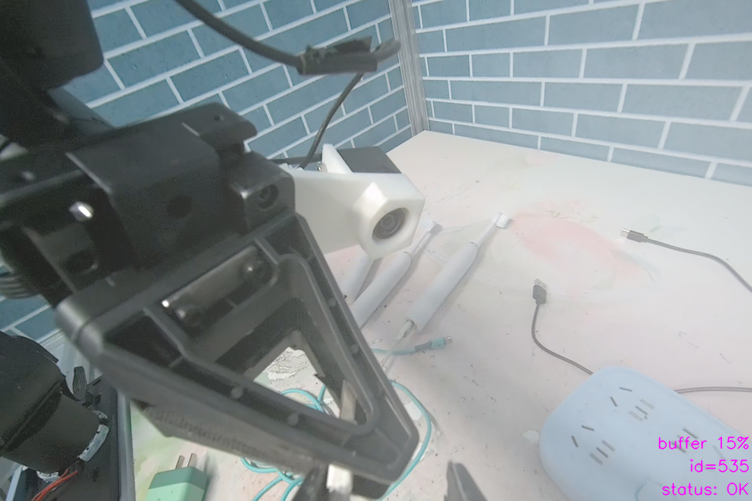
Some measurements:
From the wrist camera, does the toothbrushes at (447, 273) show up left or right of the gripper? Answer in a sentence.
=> In this image, the toothbrushes at (447, 273) sits on the gripper's right.
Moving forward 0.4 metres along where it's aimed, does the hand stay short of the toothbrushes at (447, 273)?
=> No
